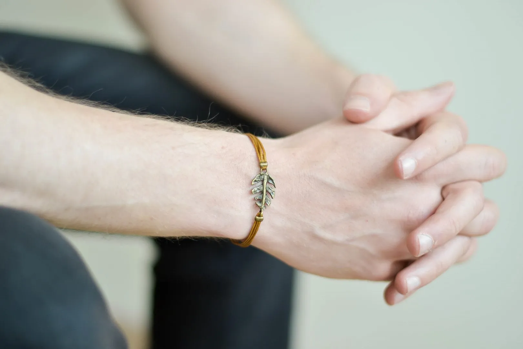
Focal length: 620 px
- what depth is the bracelet seen at (260, 191) at
a. 371mm b. 777mm c. 1627mm
- a
- what depth is the leaf charm seen at (263, 190) at
a. 368mm b. 753mm c. 88mm d. 180mm
- a
- what depth is the spot at pixel (104, 88) at
a. 760mm b. 1929mm c. 1211mm d. 477mm
- d
- what depth is the spot at pixel (368, 263) at
a. 224mm b. 399mm c. 70mm d. 125mm
- b
